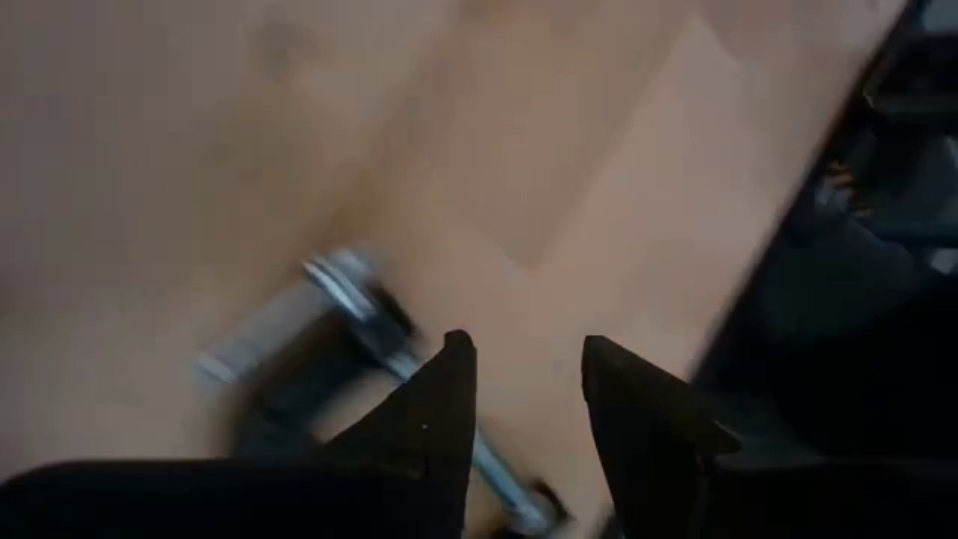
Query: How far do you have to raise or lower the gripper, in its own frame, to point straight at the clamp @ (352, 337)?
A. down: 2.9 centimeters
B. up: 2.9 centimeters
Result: A. down: 2.9 centimeters
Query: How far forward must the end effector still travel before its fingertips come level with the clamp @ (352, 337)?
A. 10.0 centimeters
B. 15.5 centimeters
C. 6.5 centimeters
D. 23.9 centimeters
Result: C. 6.5 centimeters
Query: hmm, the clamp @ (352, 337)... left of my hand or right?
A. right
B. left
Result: B. left
